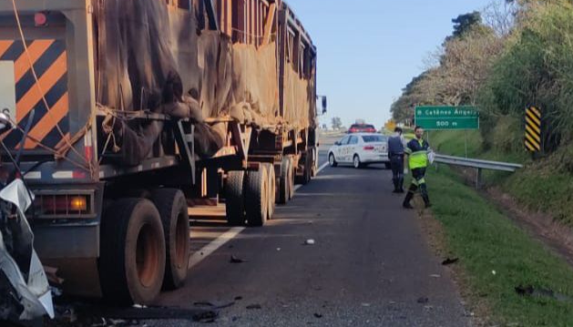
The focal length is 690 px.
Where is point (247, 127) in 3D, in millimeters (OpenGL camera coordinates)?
(-649, 590, -11558)

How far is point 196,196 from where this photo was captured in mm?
11626

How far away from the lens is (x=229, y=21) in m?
10.6

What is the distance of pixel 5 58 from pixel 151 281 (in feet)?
8.41

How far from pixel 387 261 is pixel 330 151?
2344cm

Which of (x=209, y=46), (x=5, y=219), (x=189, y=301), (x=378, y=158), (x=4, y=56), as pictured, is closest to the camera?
(x=5, y=219)

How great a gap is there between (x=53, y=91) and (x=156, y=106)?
1561 millimetres

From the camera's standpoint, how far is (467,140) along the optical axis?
3972 centimetres

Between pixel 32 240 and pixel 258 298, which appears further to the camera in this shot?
pixel 258 298

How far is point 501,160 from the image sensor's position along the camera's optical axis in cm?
2584

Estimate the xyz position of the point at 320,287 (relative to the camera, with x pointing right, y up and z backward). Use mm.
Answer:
(375, -1374, -7711)

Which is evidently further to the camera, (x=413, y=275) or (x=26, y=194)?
(x=413, y=275)

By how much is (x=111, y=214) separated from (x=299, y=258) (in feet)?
12.3

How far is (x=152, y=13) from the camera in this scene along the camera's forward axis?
22.5 ft

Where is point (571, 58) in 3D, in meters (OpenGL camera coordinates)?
(6.75, 2.48, -16.17)

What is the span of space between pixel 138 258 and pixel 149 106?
4.94 feet

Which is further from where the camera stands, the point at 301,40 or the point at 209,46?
the point at 301,40

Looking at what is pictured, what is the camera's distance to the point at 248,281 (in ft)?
26.4

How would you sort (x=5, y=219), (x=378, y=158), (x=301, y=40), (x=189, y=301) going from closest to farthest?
(x=5, y=219) < (x=189, y=301) < (x=301, y=40) < (x=378, y=158)

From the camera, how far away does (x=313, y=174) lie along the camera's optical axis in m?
25.0

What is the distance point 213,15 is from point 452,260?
4.51m

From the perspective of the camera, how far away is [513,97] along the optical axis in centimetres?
2166

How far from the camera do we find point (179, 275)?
7.66 m
